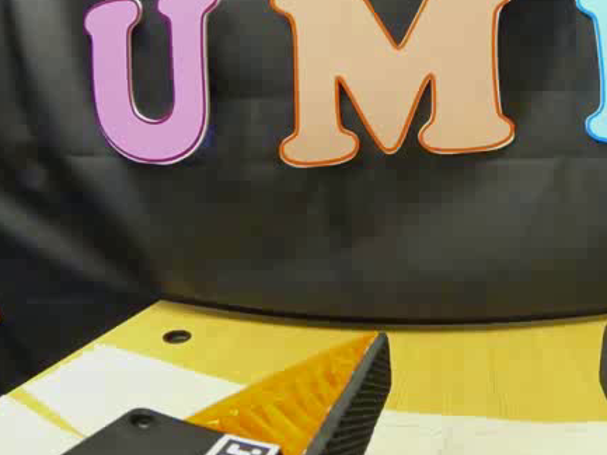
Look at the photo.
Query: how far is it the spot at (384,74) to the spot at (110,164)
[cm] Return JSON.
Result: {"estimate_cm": 52.7}
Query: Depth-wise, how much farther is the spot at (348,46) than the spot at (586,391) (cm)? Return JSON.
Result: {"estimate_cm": 14.1}
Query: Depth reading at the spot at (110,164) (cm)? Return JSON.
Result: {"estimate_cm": 77.9}
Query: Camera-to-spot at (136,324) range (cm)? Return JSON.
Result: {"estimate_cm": 84.9}
